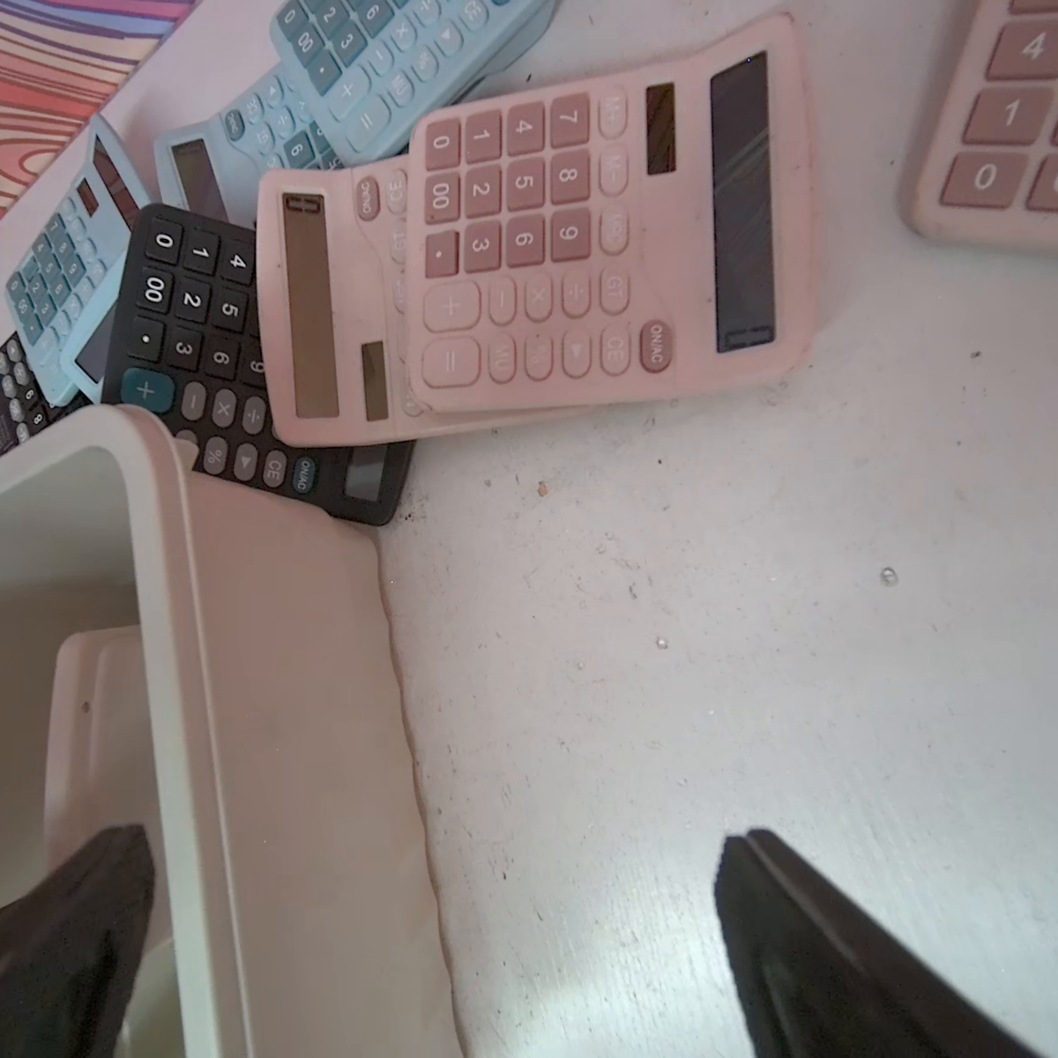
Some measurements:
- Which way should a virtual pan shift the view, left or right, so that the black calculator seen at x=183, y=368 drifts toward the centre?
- left
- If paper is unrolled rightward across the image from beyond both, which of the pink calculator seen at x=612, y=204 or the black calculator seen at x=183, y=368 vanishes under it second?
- the pink calculator
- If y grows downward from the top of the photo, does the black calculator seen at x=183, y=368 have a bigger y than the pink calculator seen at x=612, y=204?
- yes
